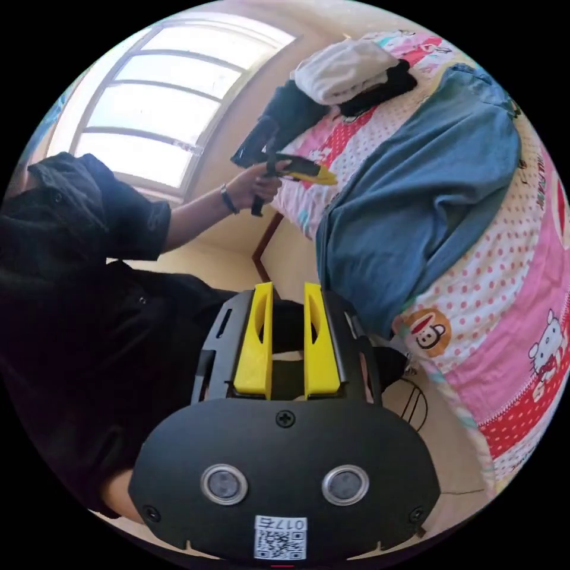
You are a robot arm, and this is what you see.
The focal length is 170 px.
The distance between the lens and the surface at (386, 213) is 0.23 m.
Between the surface at (320, 299) and the surface at (268, 230), the one that lies farther from the camera is the surface at (268, 230).
The depth of the surface at (418, 272) is 0.19 m.
